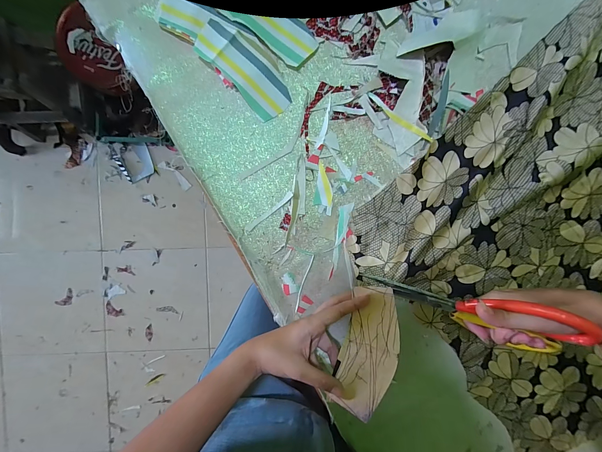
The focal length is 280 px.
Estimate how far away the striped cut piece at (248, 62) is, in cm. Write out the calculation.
Edge pixels: (205, 23), (288, 107)
True span ~ 14.8 cm
Apparent span = sqrt((288 - 205)**2 + (107 - 23)**2) = 118 px
Distance = focal length * true span / apparent span = 280 * 14.8 / 118 = 35.1 cm
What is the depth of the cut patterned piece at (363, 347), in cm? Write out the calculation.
Edge pixels: (385, 287), (353, 415)
True span ~ 14.5 cm
Apparent span = sqrt((385 - 353)**2 + (415 - 287)**2) = 132 px
Distance = focal length * true span / apparent span = 280 * 14.5 / 132 = 30.8 cm
